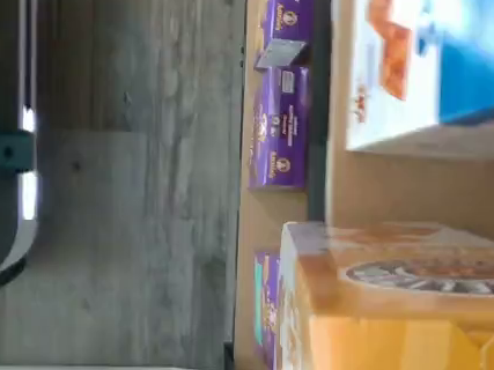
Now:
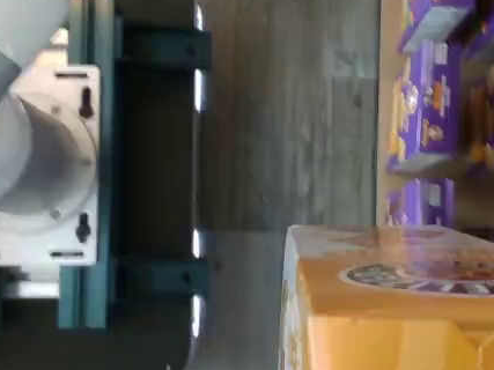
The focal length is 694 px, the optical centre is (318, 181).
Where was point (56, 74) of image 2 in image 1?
out of view
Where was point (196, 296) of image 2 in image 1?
[25, 176]
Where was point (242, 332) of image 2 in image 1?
[104, 233]
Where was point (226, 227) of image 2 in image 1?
[87, 126]
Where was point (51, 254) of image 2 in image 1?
out of view
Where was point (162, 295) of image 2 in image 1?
out of view
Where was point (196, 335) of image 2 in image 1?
[28, 219]
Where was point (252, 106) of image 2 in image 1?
out of view
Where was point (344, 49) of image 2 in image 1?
out of view
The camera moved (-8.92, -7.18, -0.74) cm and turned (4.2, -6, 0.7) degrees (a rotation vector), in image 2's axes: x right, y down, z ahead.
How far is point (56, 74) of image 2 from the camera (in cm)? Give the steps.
In image 1: out of view, so can't triangulate
Estimated depth ~ 66.6 cm
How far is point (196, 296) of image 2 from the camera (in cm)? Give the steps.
In image 1: (25, 176)
Lens distortion: small
Corrected for the turn = (25, 176) rotated by (-4.2, 6, -0.7) degrees = (107, 229)
Disparity in x = 107 - 196 = -89 px
Pixels from centre = 107 - 318 = -211 px
Depth = (focal length * move right - pixels from centre * move ahead) / disparity = (694 * (-8.92) - (-211) * (-0.74)) / (-89) = (-6190.48 - 156.14) / (-89) = -6346.62 / (-89) = 71.3 cm
